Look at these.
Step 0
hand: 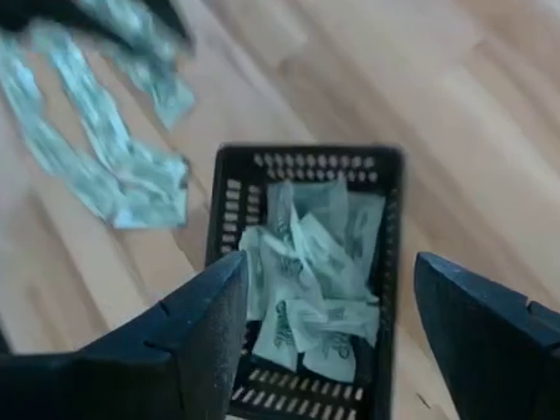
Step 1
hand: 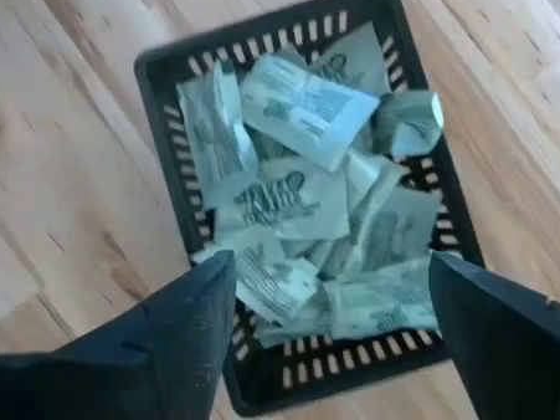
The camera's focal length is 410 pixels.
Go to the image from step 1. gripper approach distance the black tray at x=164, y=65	8.3 cm
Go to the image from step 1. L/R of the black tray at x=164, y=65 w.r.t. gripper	Left
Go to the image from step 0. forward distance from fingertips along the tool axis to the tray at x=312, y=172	14.9 cm
